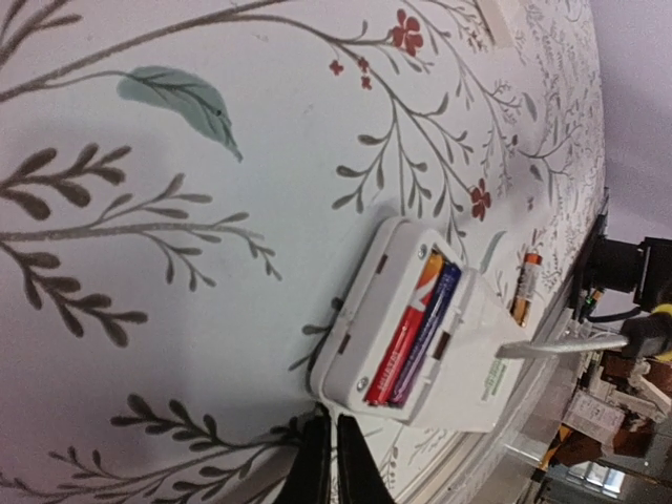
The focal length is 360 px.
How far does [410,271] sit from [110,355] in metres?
0.069

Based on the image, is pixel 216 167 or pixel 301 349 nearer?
pixel 216 167

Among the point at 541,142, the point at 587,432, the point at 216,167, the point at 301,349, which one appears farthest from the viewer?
the point at 587,432

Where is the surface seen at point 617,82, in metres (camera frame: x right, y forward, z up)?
(0.433, 0.386, 0.251)

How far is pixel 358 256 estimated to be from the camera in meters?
0.094

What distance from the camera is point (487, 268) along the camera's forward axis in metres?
0.151

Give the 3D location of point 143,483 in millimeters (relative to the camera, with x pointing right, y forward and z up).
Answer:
(-42, 60, -53)

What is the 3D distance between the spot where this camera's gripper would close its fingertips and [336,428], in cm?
0.2

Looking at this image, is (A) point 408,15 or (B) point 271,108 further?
(A) point 408,15

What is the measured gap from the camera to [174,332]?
0.208ft

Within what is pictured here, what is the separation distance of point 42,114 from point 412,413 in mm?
116

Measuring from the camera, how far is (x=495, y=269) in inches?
6.22

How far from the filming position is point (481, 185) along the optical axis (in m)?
0.136

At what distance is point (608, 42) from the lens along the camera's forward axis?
36.5 centimetres

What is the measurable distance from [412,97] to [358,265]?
0.052 meters

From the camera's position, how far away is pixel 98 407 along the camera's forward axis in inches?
2.11

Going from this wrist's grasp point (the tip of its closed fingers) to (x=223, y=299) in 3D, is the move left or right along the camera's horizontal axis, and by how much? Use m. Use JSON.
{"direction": "left", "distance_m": 0.023}

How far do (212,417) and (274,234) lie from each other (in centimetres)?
4.3

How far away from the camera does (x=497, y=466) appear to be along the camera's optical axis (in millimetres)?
262

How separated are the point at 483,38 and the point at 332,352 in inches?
5.36

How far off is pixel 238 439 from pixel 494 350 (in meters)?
0.102

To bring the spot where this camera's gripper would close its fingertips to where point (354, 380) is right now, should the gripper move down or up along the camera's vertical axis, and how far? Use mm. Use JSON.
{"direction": "up", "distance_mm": 20}

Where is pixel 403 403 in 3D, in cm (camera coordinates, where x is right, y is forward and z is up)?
(2.0, 9.5, -4.5)

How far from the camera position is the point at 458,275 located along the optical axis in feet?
0.336

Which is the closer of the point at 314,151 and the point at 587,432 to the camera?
the point at 314,151

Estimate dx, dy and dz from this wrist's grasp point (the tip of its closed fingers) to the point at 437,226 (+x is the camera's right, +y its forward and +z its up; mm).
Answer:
(35, 23, 59)

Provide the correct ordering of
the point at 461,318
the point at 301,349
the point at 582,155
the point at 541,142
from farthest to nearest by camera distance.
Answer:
the point at 582,155 > the point at 541,142 > the point at 461,318 > the point at 301,349
